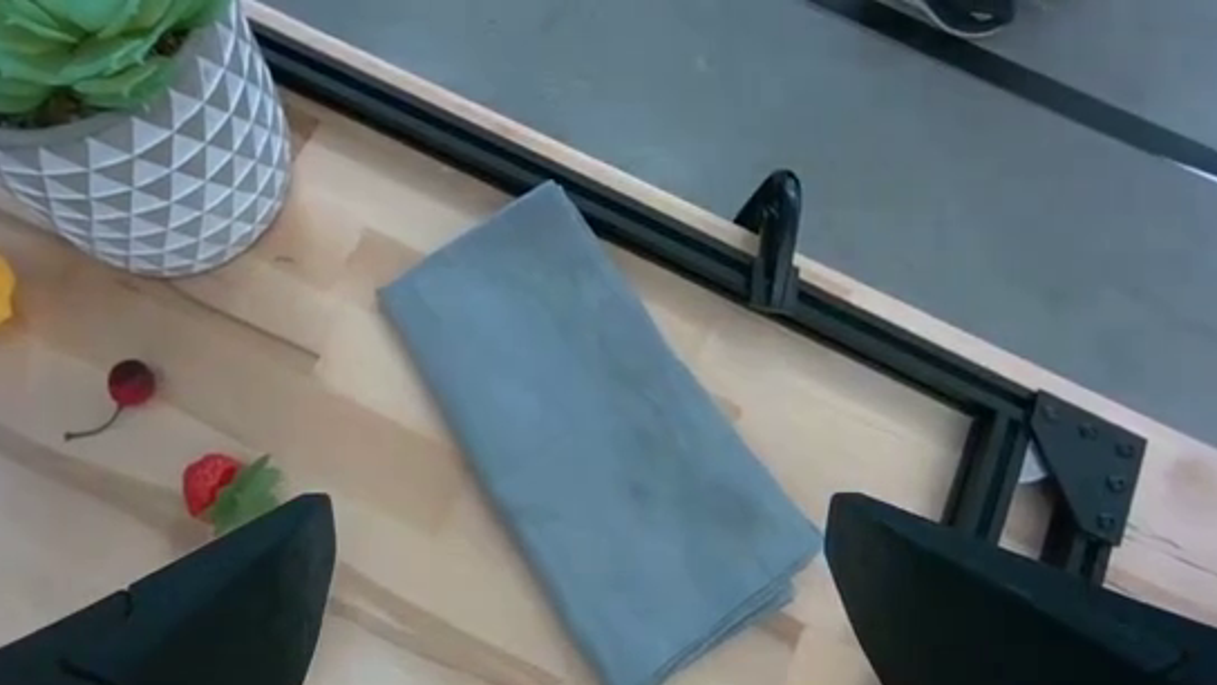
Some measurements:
| distance the grey cloth @ 658,527 to the white pot @ 157,180 | 272 mm |
| est. length of the grey cloth | 235 mm |
| the grey cloth span across | 119 mm |
| farther object (the grey cloth | the white pot) | The grey cloth |
